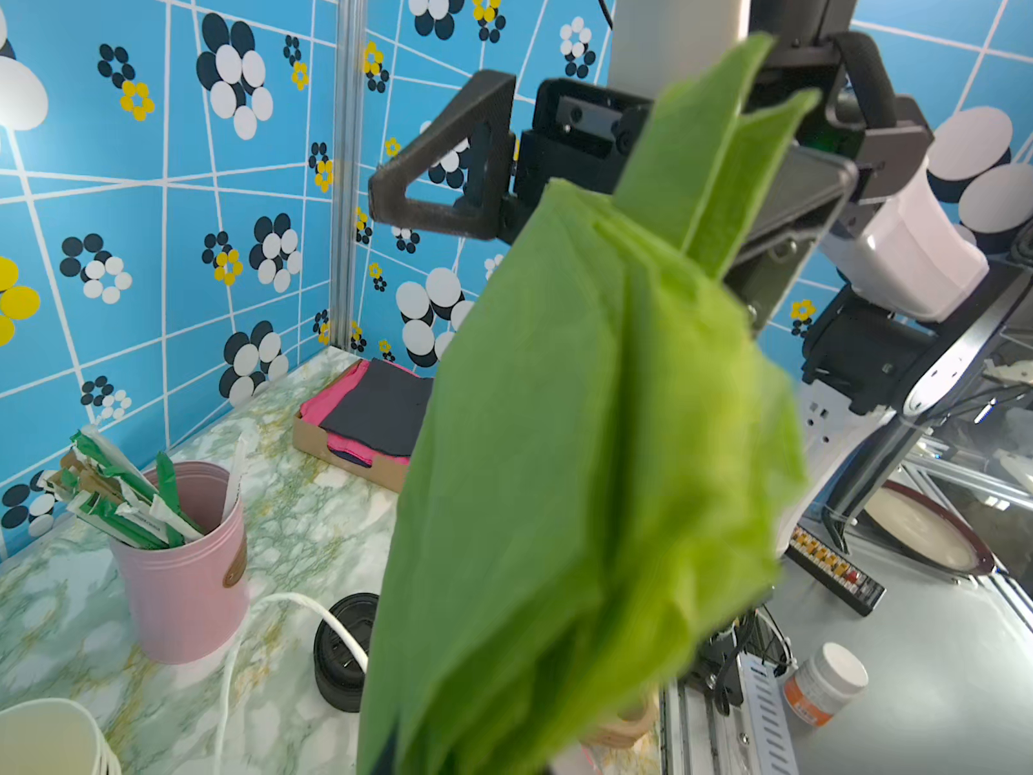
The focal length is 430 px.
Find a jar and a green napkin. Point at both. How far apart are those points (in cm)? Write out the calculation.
Jar: at (829, 679), depth ≈ 45.9 cm
Green napkin: at (515, 663), depth ≈ 5.8 cm
Difference across the image ≈ 47.6 cm
Depth difference = 45.9 − 5.8 = 40.1 cm
Total distance = √(difference across the image² + depth difference²) = √(47.6² + 40.1²) = 62.2 cm
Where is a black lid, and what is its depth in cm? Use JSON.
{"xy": [338, 673], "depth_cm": 40.3}
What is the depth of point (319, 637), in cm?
42.8
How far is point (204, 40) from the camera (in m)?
0.537
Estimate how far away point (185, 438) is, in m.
0.692
